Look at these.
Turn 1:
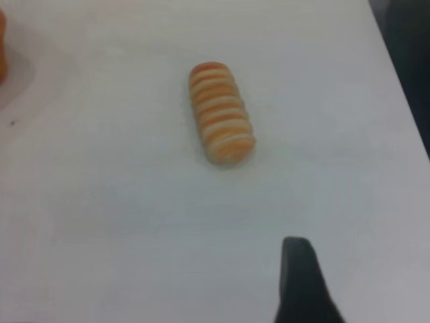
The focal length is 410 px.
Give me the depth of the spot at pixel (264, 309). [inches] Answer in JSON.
{"answer_in": 15.9}
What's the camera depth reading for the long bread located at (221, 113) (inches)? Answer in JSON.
{"answer_in": 18.9}
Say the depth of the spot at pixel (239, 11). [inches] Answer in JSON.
{"answer_in": 24.8}
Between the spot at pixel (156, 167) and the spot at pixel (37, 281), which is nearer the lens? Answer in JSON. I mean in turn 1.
{"answer": "spot at pixel (37, 281)"}
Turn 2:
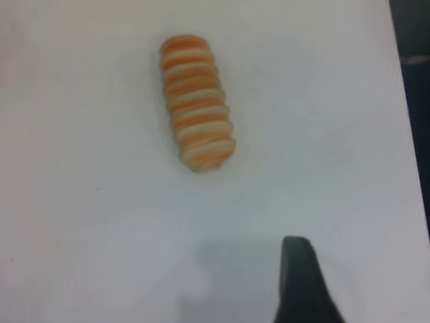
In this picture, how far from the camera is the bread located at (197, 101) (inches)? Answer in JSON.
{"answer_in": 16.5}
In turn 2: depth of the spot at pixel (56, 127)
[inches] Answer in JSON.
{"answer_in": 17.1}
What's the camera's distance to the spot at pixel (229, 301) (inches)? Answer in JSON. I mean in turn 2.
{"answer_in": 16.4}
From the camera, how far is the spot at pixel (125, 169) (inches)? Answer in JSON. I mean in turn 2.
{"answer_in": 17.0}
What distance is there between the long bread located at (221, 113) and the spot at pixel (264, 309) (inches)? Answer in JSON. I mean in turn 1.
{"answer_in": 8.6}
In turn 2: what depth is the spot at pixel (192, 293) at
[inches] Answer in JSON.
{"answer_in": 16.2}
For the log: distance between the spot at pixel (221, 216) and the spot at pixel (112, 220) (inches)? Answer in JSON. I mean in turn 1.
{"answer_in": 4.7}
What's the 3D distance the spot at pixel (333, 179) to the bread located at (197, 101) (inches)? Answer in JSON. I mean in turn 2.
{"answer_in": 6.9}
